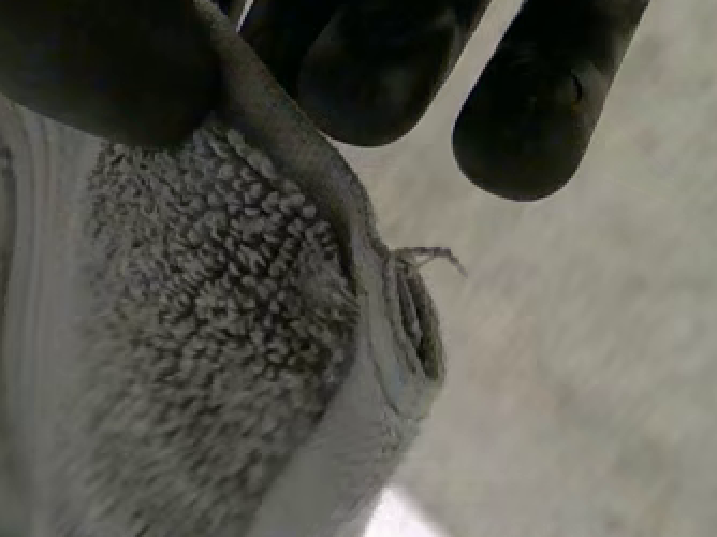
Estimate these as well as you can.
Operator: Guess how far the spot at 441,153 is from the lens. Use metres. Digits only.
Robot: 0.705
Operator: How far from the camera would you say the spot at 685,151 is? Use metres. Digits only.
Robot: 0.643
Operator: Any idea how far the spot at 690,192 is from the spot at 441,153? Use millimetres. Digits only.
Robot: 187
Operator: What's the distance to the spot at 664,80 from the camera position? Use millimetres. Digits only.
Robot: 643
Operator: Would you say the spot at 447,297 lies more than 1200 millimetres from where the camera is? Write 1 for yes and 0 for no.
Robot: 0
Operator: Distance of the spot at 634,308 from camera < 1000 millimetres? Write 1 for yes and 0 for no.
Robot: 1
